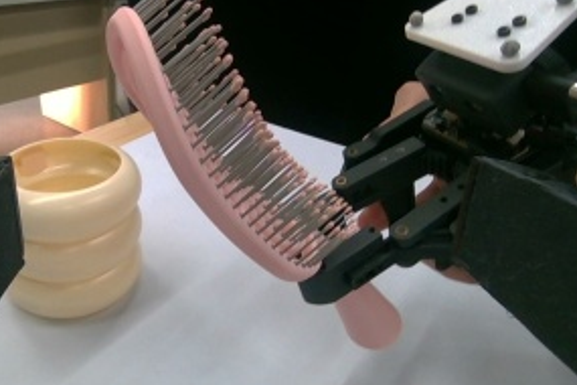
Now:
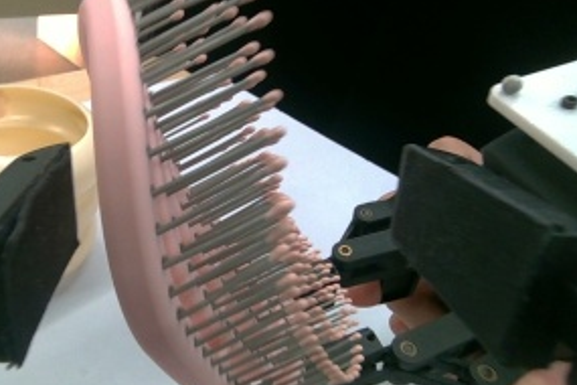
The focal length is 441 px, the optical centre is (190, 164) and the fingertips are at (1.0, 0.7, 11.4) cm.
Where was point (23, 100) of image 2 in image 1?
[60, 151]
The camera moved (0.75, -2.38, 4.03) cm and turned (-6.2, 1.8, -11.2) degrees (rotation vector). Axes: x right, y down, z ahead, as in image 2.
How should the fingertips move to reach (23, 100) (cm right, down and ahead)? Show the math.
Same point in image 1: (60, 151)
Lens distortion: small
Without the rotation = (60, 151) rotated by (6.2, -1.8, 11.2) degrees = (53, 76)
Disparity in x = 53 - 23 = 30 px
Pixels from centre = 53 - 190 = -137 px
Depth = (focal length * move right - pixels from centre * move ahead) / disparity = (441 * 0.75 - (-137) * 4.03) / 30 = (330.75 - (-552.11)) / 30 = 882.86 / 30 = 29.4 cm
Right of the camera = (x - centre x) * depth / focal length = (23 - 190) * 29.4 / 441 = -11.1 cm
Down from the camera = (y - centre y) * depth / focal length = (100 - 164) * 29.4 / 441 = -4.3 cm
From the fingertips = (right, down, depth) - fingertips = (-11.1, -4.3, 29.4) - (1.0, 0.7, 11.4) = (-12.1, -5.0, 18.0) cm
Between the fingers? no
